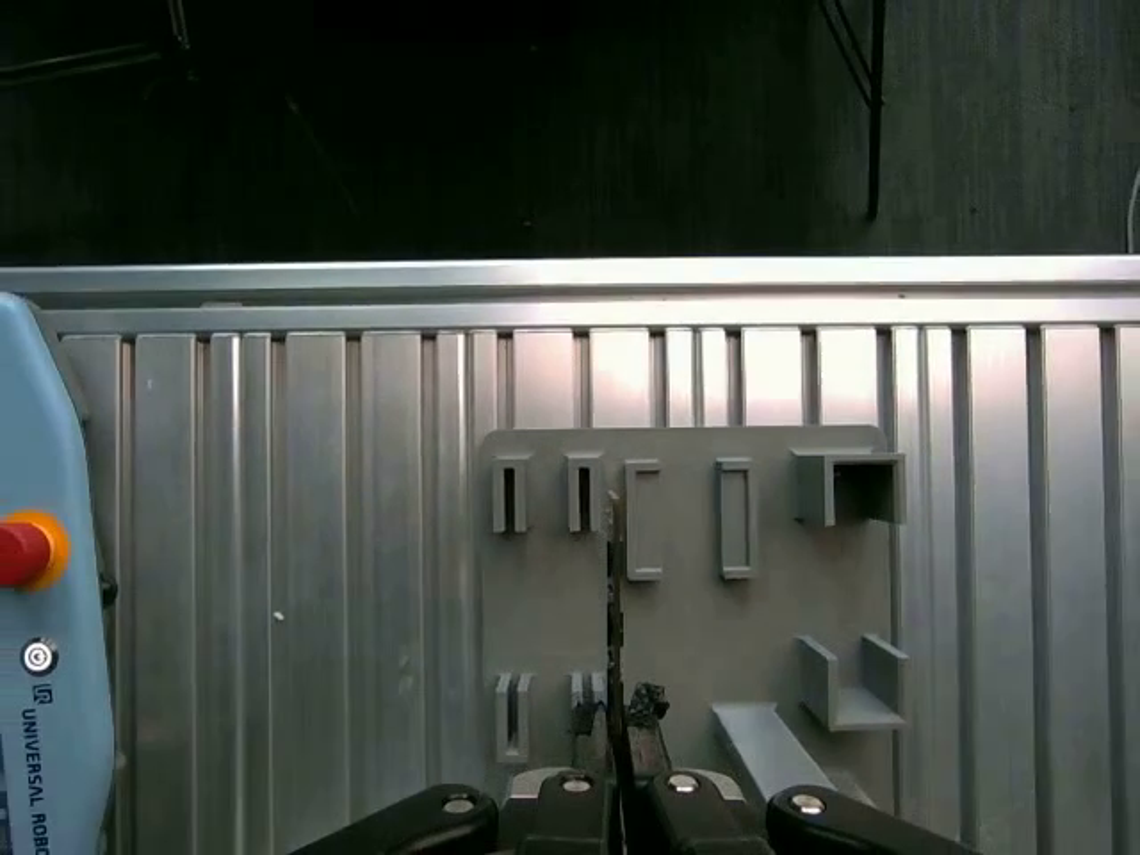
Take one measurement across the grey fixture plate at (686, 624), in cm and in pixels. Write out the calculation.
Actual span ≈ 20.6 cm
Opposite edges: (483, 620), (889, 614)
Span in the image = √((889 - 483)² + (620 - 614)²) = 406 px
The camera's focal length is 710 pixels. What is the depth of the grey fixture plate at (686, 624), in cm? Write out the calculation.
Depth = focal length × actual span / span in the image = 710 × 20.6 / 406 = 36.0 cm
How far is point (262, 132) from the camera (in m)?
1.18
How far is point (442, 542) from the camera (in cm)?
36.2
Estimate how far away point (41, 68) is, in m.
1.00
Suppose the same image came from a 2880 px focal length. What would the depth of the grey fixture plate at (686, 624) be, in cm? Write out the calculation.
Depth = focal length × actual span / span in the image = 2880 × 20.6 / 406 = 146.1 cm
